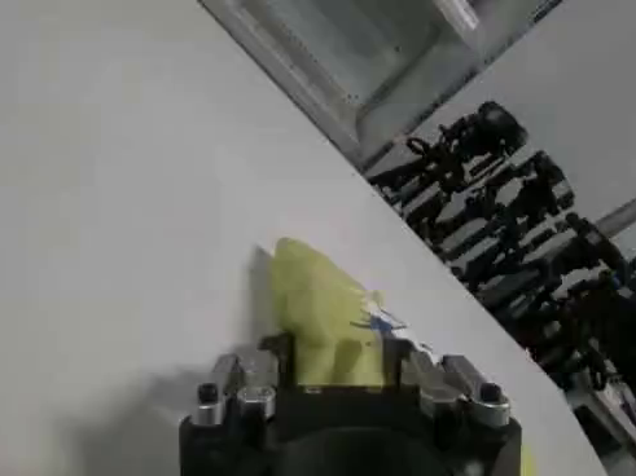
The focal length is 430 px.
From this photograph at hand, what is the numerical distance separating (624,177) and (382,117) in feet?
3.983

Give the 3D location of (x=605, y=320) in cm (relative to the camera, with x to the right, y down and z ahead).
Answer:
(98.0, 28.1, 146.3)

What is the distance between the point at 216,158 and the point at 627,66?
1.741 metres

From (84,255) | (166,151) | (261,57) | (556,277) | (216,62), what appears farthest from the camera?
(556,277)

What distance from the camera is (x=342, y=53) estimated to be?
1314 millimetres

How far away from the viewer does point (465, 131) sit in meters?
1.238

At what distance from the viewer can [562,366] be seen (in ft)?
4.667

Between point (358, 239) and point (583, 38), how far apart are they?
1497 mm

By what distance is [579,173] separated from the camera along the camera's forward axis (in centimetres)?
170.1

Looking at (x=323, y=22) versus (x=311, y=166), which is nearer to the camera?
(x=311, y=166)

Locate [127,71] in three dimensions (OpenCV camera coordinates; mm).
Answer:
(-128, -111, 283)

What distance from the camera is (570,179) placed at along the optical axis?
1714 mm

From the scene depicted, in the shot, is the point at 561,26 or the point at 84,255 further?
the point at 561,26

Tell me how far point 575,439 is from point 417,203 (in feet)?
2.315

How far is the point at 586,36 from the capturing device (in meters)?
1.456

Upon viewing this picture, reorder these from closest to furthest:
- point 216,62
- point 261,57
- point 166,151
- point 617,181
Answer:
1. point 166,151
2. point 216,62
3. point 261,57
4. point 617,181

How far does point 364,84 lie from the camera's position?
53.20 inches

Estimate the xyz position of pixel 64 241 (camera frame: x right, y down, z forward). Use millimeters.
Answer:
(-101, 1, 166)

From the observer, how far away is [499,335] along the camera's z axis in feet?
2.138

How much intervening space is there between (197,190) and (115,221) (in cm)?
7.3

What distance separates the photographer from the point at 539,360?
1464mm

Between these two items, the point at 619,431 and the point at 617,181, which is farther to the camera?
the point at 617,181

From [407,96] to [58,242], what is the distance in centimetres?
104.0
